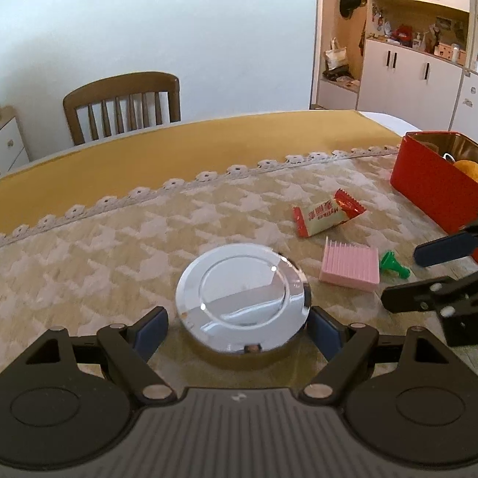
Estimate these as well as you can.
Does the red wrapper lie within pixel columns 0 to width / 2?
no
Suppose a robot must pull the red wrapper, not push it, so it lines up with the image centre. Which side of the red wrapper should the gripper hold, right or left?
left
Suppose the robot wants the mustard cloth located at (x=111, y=168) to leave its view as fast as possible. Should it rotate the camera right or left?
right
